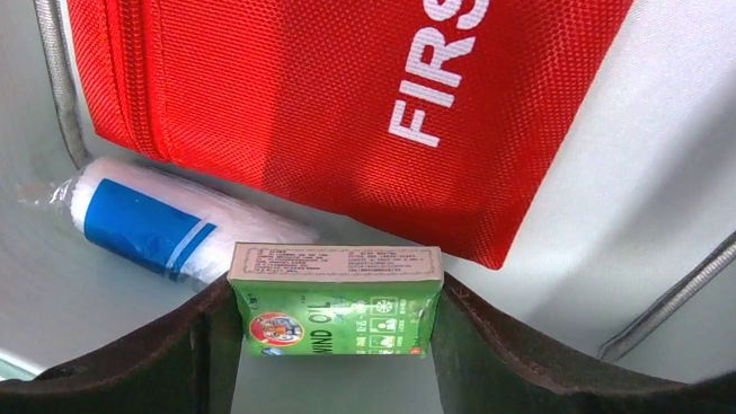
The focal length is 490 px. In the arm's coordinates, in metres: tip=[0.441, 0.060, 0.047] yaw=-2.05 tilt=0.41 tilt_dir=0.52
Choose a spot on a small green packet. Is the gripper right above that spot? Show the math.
Small green packet: at (330, 298)
Where the gripper would land: (336, 280)
Error right in the picture ≈ 0.005 m
Error up in the picture ≈ 0.010 m (as if seen from straight overhead; perspective puts the point's pixel below the landing spot)
Picture right, in the arm's axes = (cos(yaw), sin(yaw)) = (cos(-2.05), sin(-2.05)) = (-0.461, -0.887)
Picture up, in the arm's axes = (-sin(yaw), cos(yaw)) = (0.887, -0.461)
Move = error right · picture right + error up · picture up = 0.005 · (-0.461, -0.887) + 0.010 · (0.887, -0.461) = (0.007, -0.009) m
Goal = tip + move = (0.441, 0.060) + (0.007, -0.009) = (0.448, 0.051) m
Distance to move = √(0.007² + (-0.009)²) = 0.011 m
Lined up (within 0.02 m)? 0.011 < 0.02, so yes
